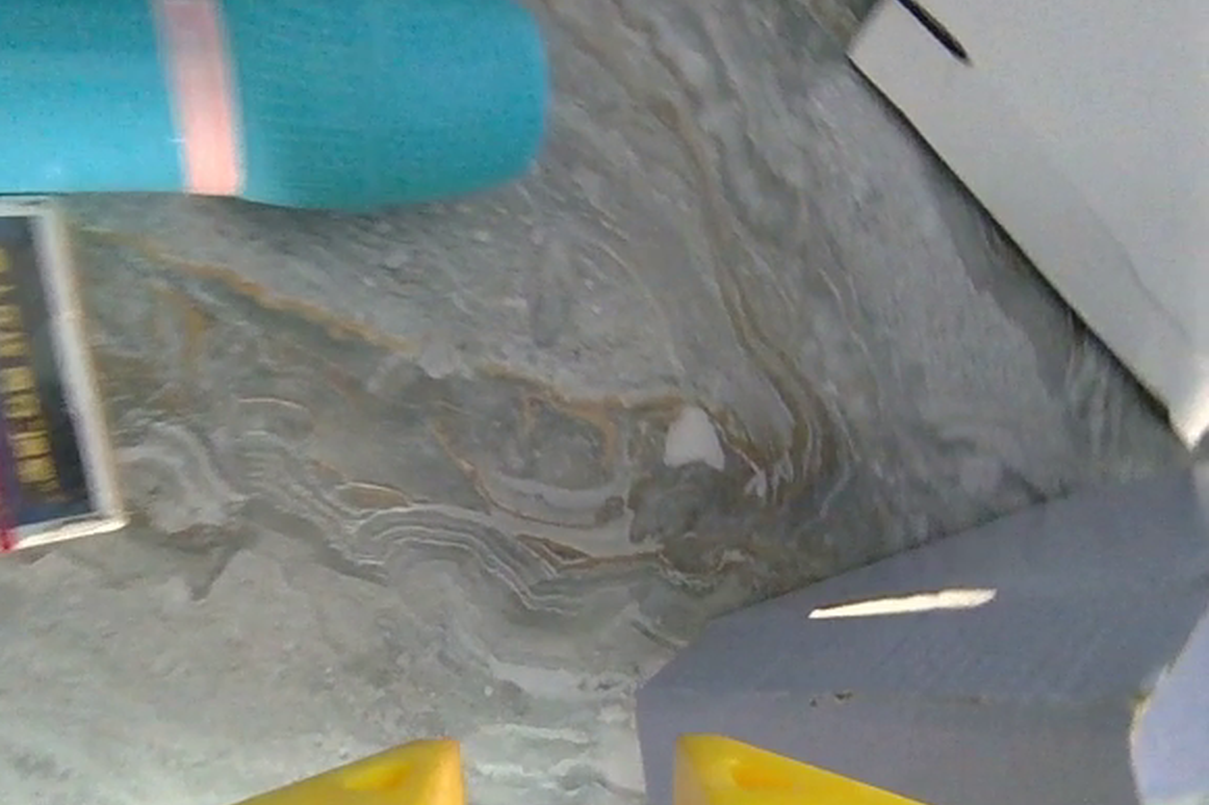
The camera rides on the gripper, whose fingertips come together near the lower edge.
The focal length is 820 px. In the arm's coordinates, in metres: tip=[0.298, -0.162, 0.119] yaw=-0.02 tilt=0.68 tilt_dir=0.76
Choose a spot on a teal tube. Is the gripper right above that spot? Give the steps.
Teal tube: pixel (388, 90)
Going straight down, the gripper lands at: (332, 634)
Offset right in the image ≈ -0.001 m
Offset up in the image ≈ 0.106 m
Image right, in the arm's axes = (cos(yaw), sin(yaw)) = (cos(-0.02), sin(-0.02)) = (1.000, -0.020)
Image up, in the arm's axes = (-sin(yaw), cos(yaw)) = (0.020, 1.000)
Move = offset right × image right + offset up × image up = -0.001 × (1.000, -0.020) + 0.106 × (0.020, 1.000) = (0.001, 0.106) m
New position = tip + move = (0.298, -0.162) + (0.001, 0.106) = (0.299, -0.056) m
Length of the move = √(0.001² + 0.106²) = 0.106 m
Lined up (within 0.02 m)? 0.106 ≥ 0.02, so no
